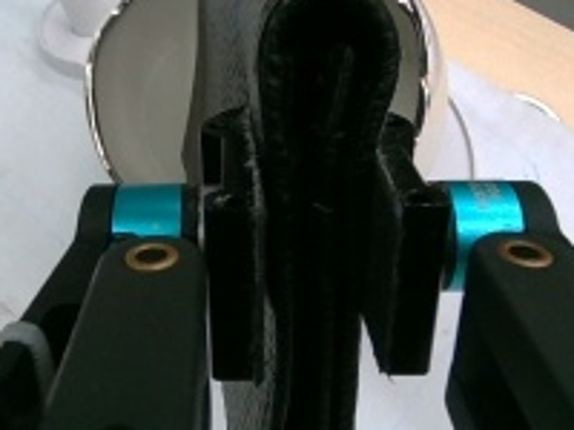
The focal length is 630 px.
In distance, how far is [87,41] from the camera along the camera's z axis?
329 millimetres

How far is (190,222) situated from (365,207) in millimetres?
27

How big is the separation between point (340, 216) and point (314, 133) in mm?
13

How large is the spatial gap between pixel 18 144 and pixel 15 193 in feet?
0.095

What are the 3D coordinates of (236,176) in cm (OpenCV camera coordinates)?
(-0.7, -0.6, 9.1)

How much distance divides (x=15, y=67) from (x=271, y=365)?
302 mm

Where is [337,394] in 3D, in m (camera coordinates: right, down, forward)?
(0.008, 0.029, 0.104)

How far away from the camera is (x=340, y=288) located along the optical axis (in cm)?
10.0

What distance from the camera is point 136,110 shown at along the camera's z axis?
241 mm

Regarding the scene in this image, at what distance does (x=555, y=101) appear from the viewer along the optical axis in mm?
344

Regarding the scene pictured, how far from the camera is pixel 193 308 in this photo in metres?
0.067

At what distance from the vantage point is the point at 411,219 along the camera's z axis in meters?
0.084

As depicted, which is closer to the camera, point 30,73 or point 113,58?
point 113,58

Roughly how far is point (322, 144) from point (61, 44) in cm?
28.0

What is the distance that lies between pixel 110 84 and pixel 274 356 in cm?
16.7

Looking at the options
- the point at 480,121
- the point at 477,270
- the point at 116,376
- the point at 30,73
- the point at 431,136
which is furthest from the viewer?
the point at 30,73

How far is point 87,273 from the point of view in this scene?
0.083 meters

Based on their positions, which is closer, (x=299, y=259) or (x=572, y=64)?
(x=299, y=259)

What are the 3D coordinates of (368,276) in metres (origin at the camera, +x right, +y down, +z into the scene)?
(0.012, 0.009, 0.098)

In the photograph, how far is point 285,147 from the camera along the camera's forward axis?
0.092 metres

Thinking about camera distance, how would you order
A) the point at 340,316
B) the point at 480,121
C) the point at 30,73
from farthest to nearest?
the point at 30,73 → the point at 480,121 → the point at 340,316

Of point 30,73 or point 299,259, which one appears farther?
point 30,73

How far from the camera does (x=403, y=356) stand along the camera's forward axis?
92mm
